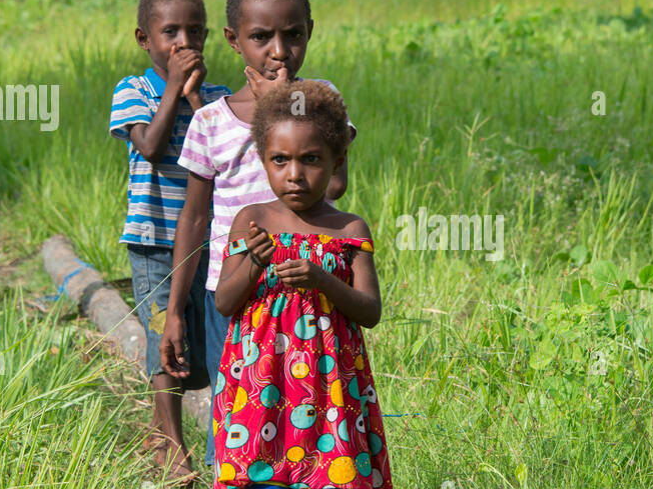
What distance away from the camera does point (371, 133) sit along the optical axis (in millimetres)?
6465

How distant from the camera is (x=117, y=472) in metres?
3.34

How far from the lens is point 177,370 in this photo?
10.9 ft

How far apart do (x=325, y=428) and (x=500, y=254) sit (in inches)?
95.5

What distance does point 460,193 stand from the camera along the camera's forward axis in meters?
5.47

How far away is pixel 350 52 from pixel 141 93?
599 cm

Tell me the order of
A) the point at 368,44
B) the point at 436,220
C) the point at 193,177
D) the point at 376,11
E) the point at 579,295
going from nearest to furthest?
the point at 193,177 → the point at 579,295 → the point at 436,220 → the point at 368,44 → the point at 376,11

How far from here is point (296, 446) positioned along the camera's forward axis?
2.56 metres

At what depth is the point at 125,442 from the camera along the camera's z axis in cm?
404

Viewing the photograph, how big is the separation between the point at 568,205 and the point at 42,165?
2961 mm

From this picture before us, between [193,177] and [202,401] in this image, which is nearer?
[193,177]

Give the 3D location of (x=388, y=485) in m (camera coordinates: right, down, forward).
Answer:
(0.14, 0.55, 2.68)

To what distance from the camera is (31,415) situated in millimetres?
3341

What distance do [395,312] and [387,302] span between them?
0.12 m

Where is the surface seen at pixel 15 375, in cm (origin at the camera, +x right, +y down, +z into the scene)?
(-90, 38, 354)

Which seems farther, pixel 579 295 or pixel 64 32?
pixel 64 32

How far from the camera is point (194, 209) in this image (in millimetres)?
3210

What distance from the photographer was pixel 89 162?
645cm

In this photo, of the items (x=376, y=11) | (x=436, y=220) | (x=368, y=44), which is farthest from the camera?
(x=376, y=11)

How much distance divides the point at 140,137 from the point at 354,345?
1.32 metres

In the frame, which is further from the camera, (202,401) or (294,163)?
(202,401)

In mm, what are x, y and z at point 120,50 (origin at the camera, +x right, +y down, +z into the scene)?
(-1538, -1461, 9180)

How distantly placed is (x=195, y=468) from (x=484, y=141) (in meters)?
3.12
